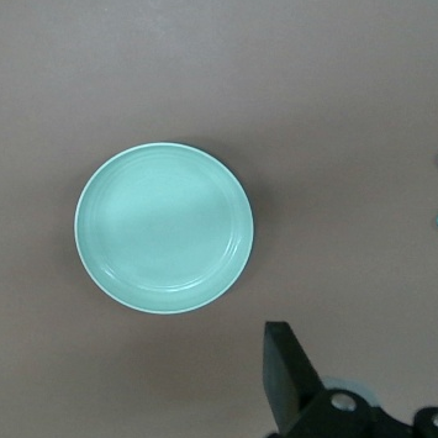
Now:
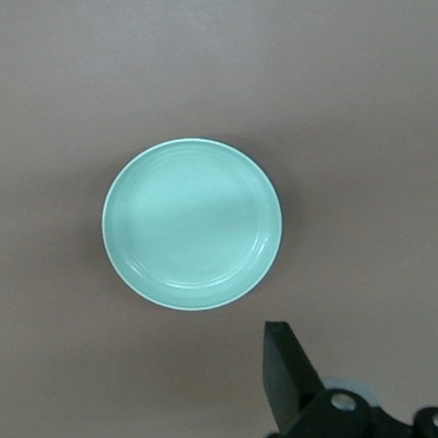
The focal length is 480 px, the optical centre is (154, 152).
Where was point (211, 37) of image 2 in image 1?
[172, 40]
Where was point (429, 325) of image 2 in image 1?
[410, 316]
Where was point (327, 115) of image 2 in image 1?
[293, 111]
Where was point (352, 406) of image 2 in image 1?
on the gripper
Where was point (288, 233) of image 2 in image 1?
[261, 232]
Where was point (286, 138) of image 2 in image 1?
[254, 137]
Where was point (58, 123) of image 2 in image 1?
[26, 134]
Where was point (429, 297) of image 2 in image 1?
[408, 289]
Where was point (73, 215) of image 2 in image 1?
[47, 224]
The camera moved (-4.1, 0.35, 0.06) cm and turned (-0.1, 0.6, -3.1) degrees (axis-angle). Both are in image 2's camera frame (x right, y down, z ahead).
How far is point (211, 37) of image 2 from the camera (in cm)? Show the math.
Match in image 1: (172, 40)
Lens distortion: small
Without the rotation = (172, 40) rotated by (0.1, -0.6, 3.1) degrees = (173, 40)
Parallax in x = 173 − 211 = -38 px
Pixels from centre = 173 − 154 = 19 px
Depth = (focal length × move right − pixels from centre × move ahead) / parallax = (480 × (-4.1) − 19 × 0.06) / (-38) = (-1968 − 1.14) / (-38) = -1969.14 / (-38) = 51.8 cm
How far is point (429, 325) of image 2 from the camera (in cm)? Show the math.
Match in image 1: (410, 316)
Lens distortion: small
Without the rotation = (410, 316) rotated by (0.1, -0.6, 3.1) degrees = (394, 328)
Parallax in x = 394 − 429 = -35 px
Pixels from centre = 394 − 154 = 240 px
Depth = (focal length × move right − pixels from centre × move ahead) / parallax = (480 × (-4.1) − 240 × 0.06) / (-35) = (-1968 − 14.4) / (-35) = -1982.4 / (-35) = 56.6 cm
